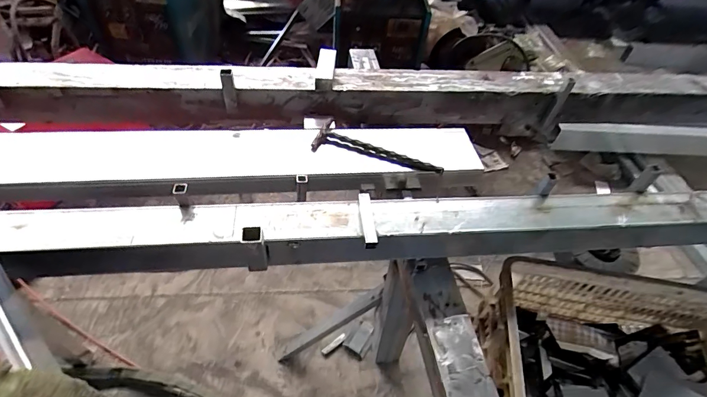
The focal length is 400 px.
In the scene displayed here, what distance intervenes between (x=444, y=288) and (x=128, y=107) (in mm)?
786

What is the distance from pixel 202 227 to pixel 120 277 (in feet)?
2.980

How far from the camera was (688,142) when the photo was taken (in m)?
1.600

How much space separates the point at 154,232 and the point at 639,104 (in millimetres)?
1121

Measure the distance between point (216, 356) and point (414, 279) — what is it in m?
0.798

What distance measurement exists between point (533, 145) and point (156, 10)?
1.678m

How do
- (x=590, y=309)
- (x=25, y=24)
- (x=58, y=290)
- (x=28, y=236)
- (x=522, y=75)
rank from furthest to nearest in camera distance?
(x=25, y=24)
(x=58, y=290)
(x=522, y=75)
(x=590, y=309)
(x=28, y=236)

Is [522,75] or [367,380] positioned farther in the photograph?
[367,380]

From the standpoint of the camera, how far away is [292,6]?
1993mm

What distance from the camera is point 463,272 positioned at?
144.4 cm

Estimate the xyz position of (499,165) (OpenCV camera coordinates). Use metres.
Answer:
(0.655, -0.147, 1.777)

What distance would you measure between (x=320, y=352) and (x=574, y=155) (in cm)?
139.7

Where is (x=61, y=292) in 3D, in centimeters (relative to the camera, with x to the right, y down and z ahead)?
(-96.8, 31.2, 131.5)

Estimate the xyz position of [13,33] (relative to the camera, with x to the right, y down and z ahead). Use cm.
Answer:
(-139.5, -67.5, 162.8)

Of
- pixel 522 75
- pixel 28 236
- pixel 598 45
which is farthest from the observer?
pixel 598 45

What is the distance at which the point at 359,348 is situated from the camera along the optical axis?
48.89 inches

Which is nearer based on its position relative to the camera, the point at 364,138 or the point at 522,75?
the point at 364,138

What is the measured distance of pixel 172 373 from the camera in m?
1.162

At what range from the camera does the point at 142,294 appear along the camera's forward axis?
1.321 meters

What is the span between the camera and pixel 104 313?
1.264 meters

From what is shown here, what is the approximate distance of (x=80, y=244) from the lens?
600 mm

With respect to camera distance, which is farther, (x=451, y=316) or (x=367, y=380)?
(x=367, y=380)

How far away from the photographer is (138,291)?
132.9 cm
